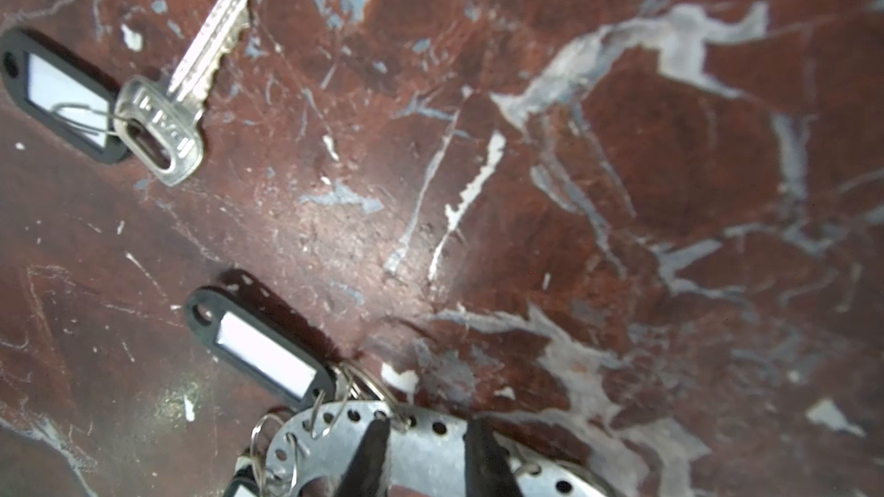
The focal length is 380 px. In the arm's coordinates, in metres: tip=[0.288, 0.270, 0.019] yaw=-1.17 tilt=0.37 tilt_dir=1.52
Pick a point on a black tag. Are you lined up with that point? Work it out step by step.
Black tag: pixel (46, 75)
Going straight down, the gripper lands at: (426, 417)
Offset right in the image: about -0.111 m
Offset up in the image: about 0.080 m
Image right, in the arm's axes = (cos(yaw), sin(yaw)) = (cos(-1.17), sin(-1.17)) = (0.390, -0.921)
Image up, in the arm's axes = (-sin(yaw), cos(yaw)) = (0.921, 0.390)
Move = offset right * image right + offset up * image up = -0.111 * (0.390, -0.921) + 0.080 * (0.921, 0.390) = (0.030, 0.133) m
New position = tip + move = (0.288, 0.270) + (0.030, 0.133) = (0.318, 0.403) m
Distance to move = sqrt(0.030^2 + 0.133^2) = 0.136 m
Lined up (within 0.02 m)? 0.136 >= 0.02, so no
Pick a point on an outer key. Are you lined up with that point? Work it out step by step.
Outer key: pixel (159, 115)
Going straight down, the gripper lands at: (426, 417)
Offset right in the image: about -0.071 m
Offset up in the image: about 0.070 m
Image right, in the arm's axes = (cos(yaw), sin(yaw)) = (cos(-1.17), sin(-1.17)) = (0.390, -0.921)
Image up, in the arm's axes = (-sin(yaw), cos(yaw)) = (0.921, 0.390)
Move = offset right * image right + offset up * image up = -0.071 * (0.390, -0.921) + 0.070 * (0.921, 0.390) = (0.037, 0.093) m
New position = tip + move = (0.288, 0.270) + (0.037, 0.093) = (0.325, 0.363) m
Distance to move = sqrt(0.037^2 + 0.093^2) = 0.100 m
Lined up (within 0.02 m)? 0.100 >= 0.02, so no
